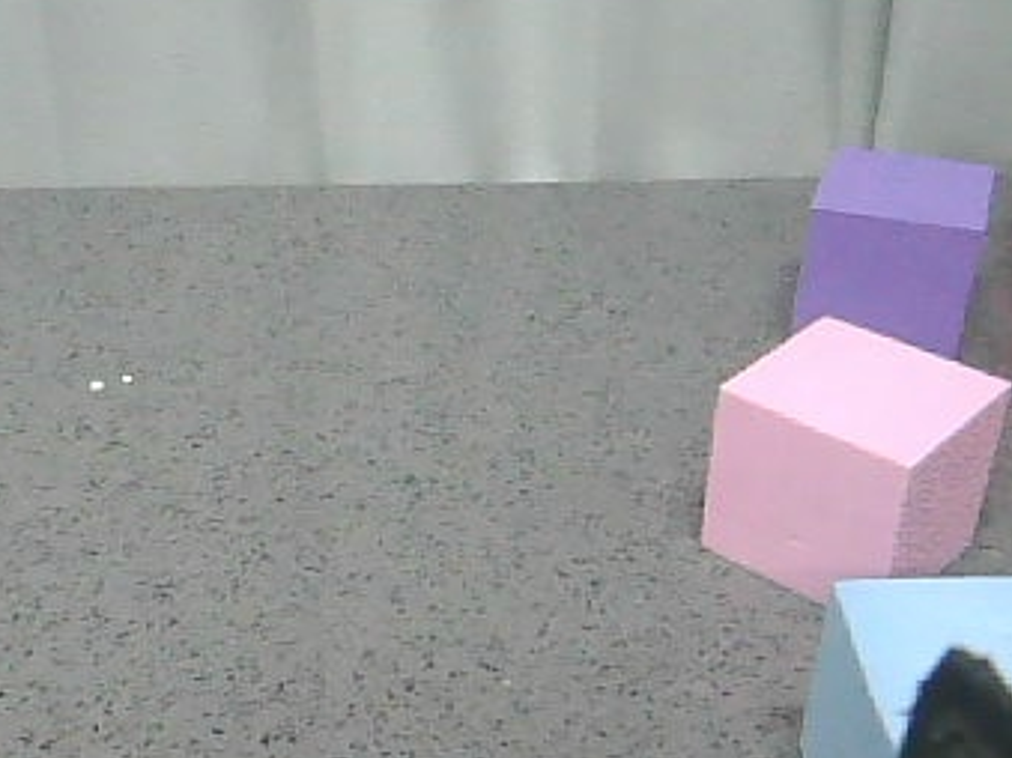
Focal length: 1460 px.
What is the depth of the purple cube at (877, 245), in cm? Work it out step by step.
Physical span ≈ 5.9 cm
Edges: (810, 233), (977, 263)
Apparent span = √((977 - 810)² + (263 - 233)²) = 170 px
Depth = focal length × physical span / apparent span = 1460 × 5.9 / 170 = 50.7 cm
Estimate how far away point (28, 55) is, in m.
0.67
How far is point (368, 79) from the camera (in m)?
0.68
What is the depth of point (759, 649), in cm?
42.9
